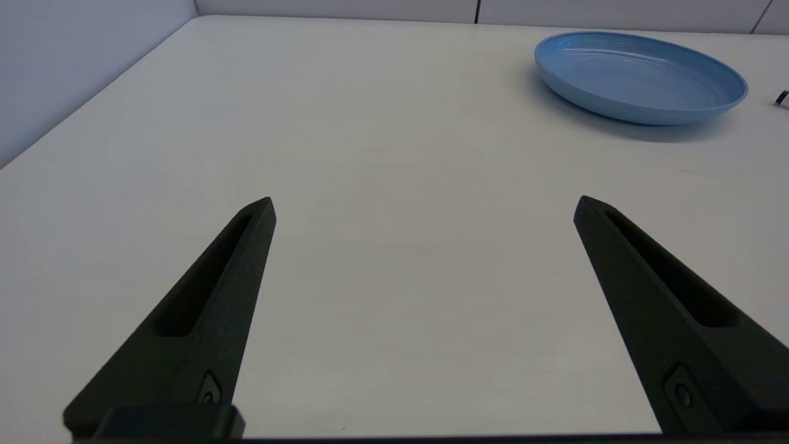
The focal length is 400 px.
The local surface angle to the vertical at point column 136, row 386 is 82 degrees.
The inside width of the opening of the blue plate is 0.191 m.
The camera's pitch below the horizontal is 42 degrees.
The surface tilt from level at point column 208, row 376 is 86 degrees.
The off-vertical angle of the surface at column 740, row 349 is 79 degrees.
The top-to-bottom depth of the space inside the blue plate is 0.023 m.
